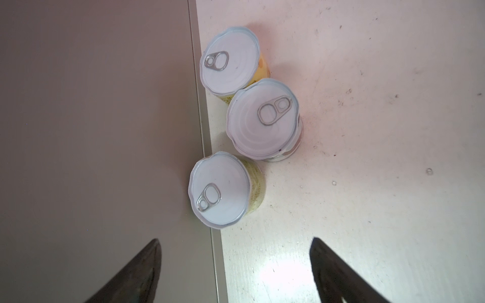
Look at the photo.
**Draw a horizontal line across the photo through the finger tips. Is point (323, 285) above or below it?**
Below

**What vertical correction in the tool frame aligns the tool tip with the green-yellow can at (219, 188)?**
2.7 centimeters down

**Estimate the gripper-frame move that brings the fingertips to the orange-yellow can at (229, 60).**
0.1 centimeters left / 8.7 centimeters up / 15.2 centimeters forward

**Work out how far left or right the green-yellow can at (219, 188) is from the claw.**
1.2 centimeters left

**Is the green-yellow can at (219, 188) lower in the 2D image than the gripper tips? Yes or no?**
No

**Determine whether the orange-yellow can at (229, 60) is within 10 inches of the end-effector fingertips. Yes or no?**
Yes

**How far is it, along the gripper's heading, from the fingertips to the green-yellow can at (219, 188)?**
About 8.1 centimeters

